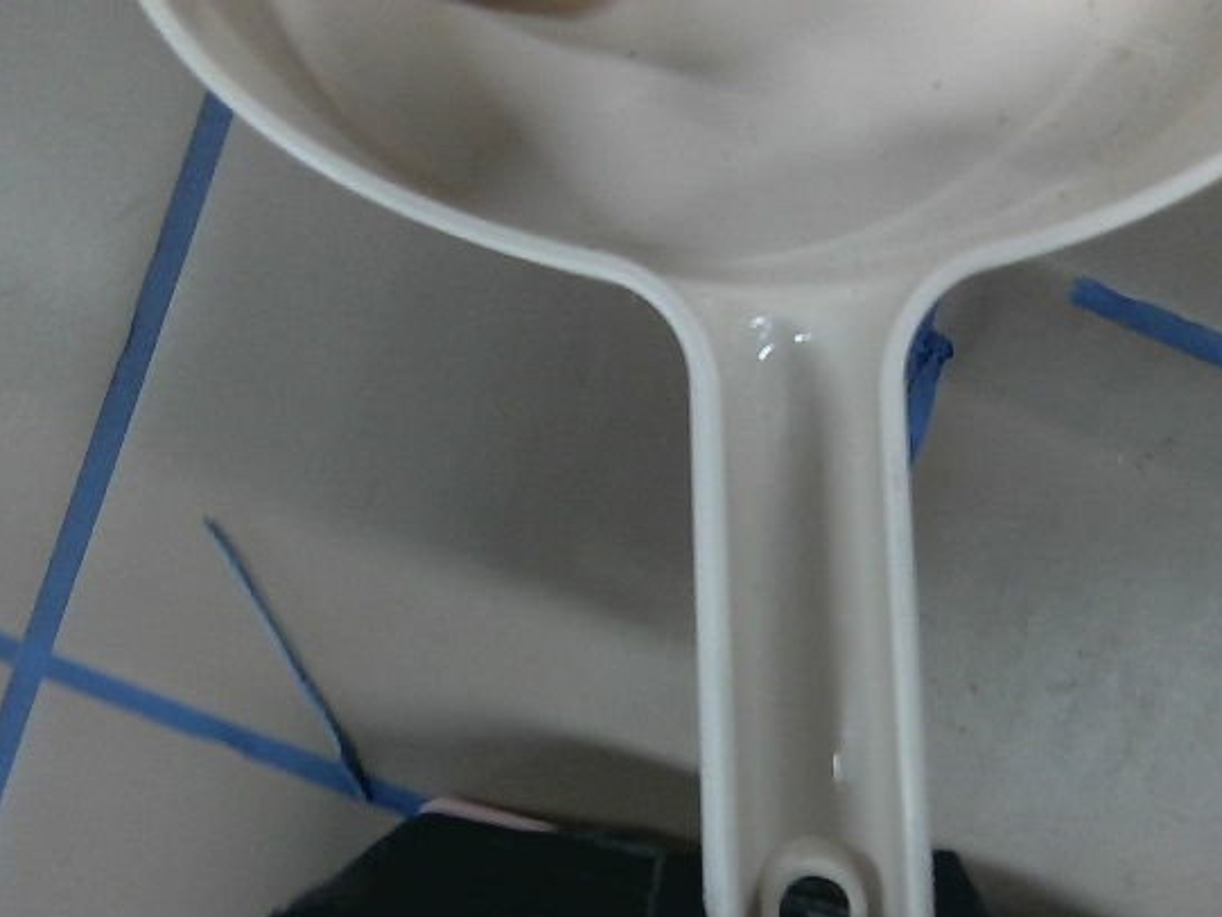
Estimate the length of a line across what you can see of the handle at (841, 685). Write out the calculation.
Actual size: about 3.0 cm
Opposite edges: (701, 691), (917, 683)
Apparent size = sqrt((917 - 701)^2 + (691 - 683)^2) = 216 px
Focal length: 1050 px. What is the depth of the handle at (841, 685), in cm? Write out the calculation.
Distance = focal length * actual size / apparent size = 1050 * 3.0 / 216 = 14.6 cm
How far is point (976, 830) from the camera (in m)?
0.35
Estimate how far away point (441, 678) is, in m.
0.34
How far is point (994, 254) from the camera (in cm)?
15.8
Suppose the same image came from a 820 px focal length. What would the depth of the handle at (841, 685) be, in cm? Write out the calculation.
Distance = focal length * actual size / apparent size = 820 * 3.0 / 216 = 11.4 cm
